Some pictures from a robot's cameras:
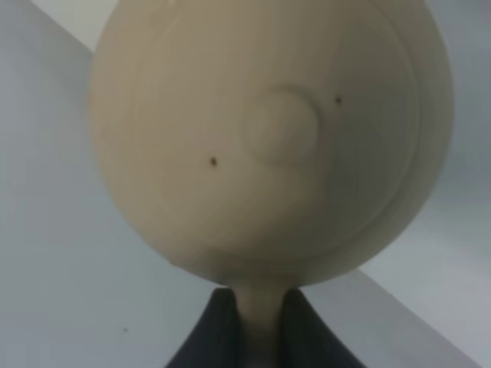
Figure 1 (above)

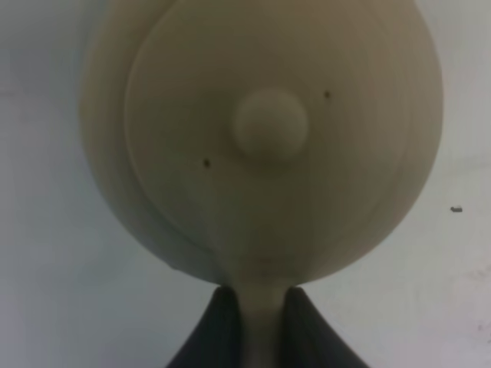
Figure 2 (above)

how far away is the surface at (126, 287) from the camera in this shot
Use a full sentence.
From the lens, the surface at (126, 287) is about 18.6 centimeters away.
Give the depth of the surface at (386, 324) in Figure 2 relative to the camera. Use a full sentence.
The photo places the surface at (386, 324) in Figure 2 at a depth of 19.4 centimeters.
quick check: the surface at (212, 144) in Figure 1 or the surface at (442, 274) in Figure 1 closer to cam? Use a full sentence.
Of the surface at (442, 274) in Figure 1 and the surface at (212, 144) in Figure 1, the one nearer the lens is the surface at (212, 144) in Figure 1.
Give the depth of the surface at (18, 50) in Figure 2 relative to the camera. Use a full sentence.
From where the picture was taken, the surface at (18, 50) in Figure 2 is about 15.9 centimeters away.
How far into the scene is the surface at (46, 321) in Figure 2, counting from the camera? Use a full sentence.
The surface at (46, 321) in Figure 2 appears at a camera distance of 18.9 centimeters.
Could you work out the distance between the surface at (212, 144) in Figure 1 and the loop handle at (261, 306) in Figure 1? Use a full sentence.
The real-world distance between the surface at (212, 144) in Figure 1 and the loop handle at (261, 306) in Figure 1 is approximately 3.9 centimeters.
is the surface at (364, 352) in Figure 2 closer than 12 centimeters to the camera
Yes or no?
no
